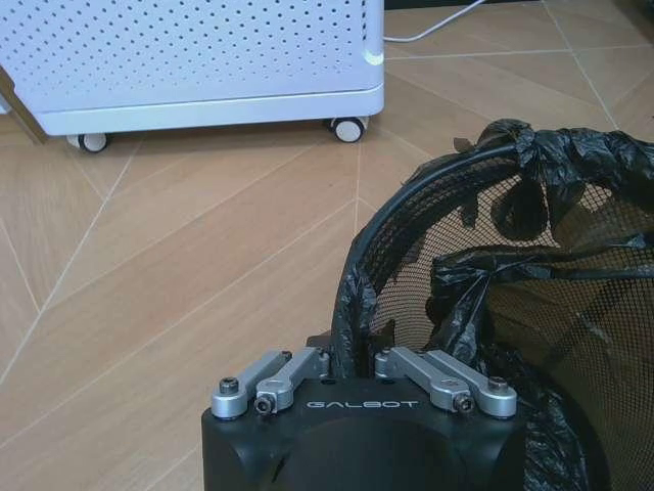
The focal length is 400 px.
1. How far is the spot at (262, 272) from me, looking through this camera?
about 53 cm
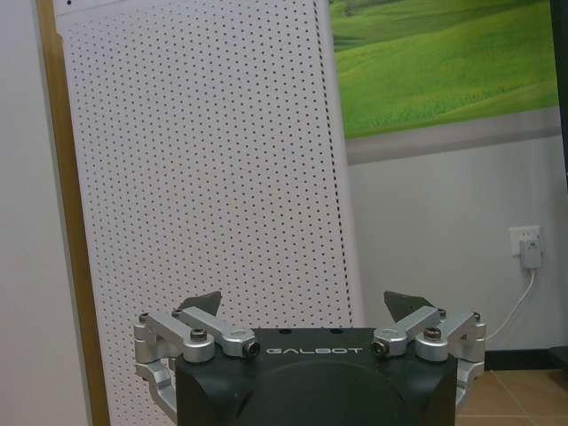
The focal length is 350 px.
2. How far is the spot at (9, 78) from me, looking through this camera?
about 77 cm
